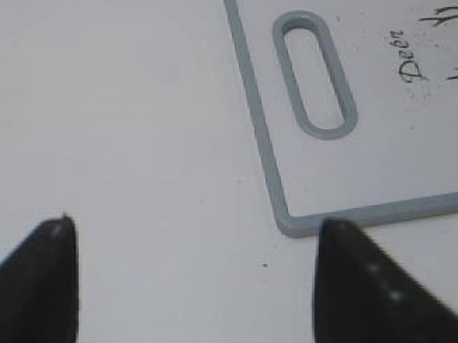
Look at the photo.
Checking: how far is the board at 291,187 from my camera right now? No need to be exact.
Answer: 419 millimetres.
If you want to line up with the board at 291,187, is it a left or a right move?
Answer: Right.
